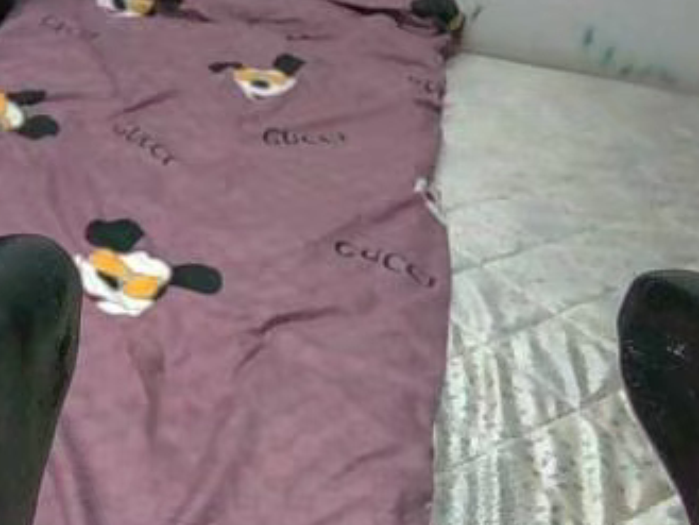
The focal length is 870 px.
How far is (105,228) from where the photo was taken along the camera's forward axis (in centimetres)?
78.2

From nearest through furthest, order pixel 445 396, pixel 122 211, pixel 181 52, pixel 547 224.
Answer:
pixel 445 396
pixel 122 211
pixel 547 224
pixel 181 52

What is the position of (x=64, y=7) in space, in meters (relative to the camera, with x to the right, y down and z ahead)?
(-0.405, -0.362, 1.198)

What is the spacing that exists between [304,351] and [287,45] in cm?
64.5

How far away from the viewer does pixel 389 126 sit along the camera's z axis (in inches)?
40.94

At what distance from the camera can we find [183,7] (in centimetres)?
124.4

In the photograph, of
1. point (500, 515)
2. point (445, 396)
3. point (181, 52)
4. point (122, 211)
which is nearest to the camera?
point (500, 515)

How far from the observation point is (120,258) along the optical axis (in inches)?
29.38

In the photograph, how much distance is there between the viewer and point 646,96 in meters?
1.364

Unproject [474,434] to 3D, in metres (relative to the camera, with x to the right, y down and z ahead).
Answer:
(0.093, 0.129, 0.662)

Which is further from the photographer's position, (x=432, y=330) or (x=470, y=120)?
(x=470, y=120)

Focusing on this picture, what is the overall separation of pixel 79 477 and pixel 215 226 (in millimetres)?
325

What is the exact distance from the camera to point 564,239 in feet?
3.072

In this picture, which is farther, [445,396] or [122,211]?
[122,211]

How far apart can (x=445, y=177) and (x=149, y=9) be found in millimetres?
529

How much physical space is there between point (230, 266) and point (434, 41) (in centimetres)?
65.9

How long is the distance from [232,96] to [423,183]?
0.275m

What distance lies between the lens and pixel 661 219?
1.013m

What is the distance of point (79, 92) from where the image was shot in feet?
3.279

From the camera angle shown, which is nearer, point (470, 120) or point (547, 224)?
point (547, 224)

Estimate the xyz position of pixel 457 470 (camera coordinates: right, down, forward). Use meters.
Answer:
(0.076, 0.148, 0.629)

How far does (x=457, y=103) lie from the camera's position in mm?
1228

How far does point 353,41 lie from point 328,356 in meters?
0.685
